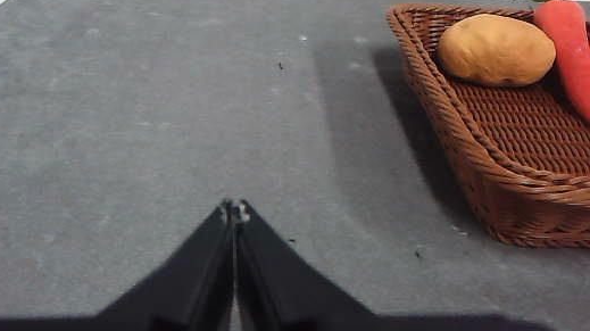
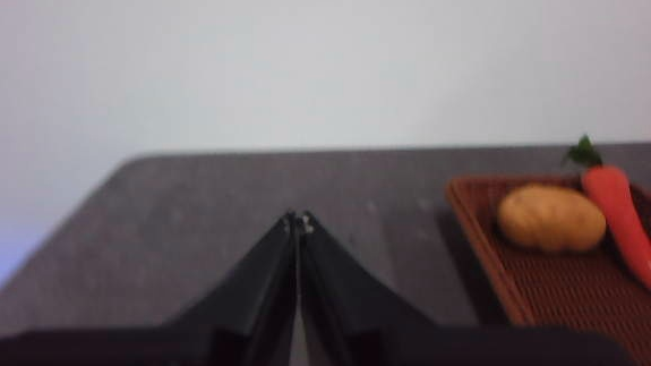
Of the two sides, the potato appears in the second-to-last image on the right.
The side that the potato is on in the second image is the right.
